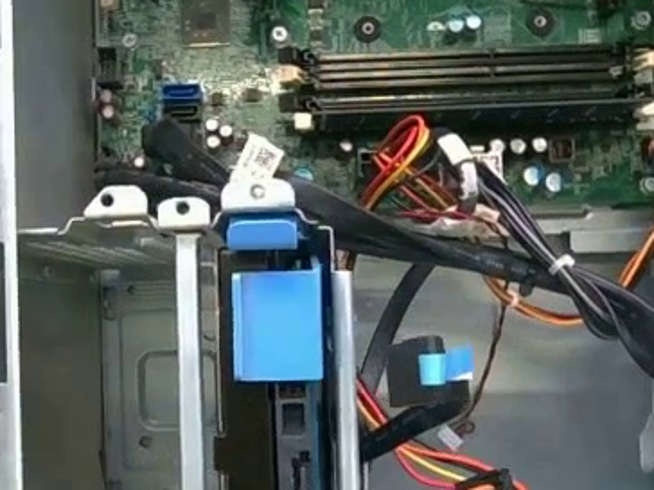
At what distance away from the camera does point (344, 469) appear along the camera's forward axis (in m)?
0.177

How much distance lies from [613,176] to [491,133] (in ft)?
0.192

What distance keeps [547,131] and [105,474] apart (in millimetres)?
243

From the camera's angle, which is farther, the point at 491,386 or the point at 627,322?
the point at 491,386

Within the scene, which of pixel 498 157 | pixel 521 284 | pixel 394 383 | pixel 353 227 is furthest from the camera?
pixel 498 157

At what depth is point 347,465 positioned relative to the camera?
0.177 m

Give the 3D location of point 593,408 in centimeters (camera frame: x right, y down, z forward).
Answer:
(12.0, 7.4, 32.8)

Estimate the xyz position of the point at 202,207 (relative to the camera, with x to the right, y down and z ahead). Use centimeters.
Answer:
(-3.0, -0.9, 16.9)

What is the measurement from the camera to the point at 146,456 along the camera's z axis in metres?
0.313

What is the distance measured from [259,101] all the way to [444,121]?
80 millimetres

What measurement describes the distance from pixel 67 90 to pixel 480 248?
0.166 m

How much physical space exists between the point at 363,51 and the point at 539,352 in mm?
156

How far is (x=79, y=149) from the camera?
279 millimetres

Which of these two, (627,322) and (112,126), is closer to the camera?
(627,322)

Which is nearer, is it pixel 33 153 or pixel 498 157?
pixel 33 153

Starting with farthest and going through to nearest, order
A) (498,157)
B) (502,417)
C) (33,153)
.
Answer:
(502,417), (498,157), (33,153)

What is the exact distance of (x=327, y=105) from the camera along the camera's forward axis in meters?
0.302

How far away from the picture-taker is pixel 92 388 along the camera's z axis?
0.295m

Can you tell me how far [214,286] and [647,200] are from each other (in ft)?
0.728

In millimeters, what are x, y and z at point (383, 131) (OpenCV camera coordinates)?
(23, -48, 309)

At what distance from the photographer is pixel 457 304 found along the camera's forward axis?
0.329 meters

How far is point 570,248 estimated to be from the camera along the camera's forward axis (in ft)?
1.073

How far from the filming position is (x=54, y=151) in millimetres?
246
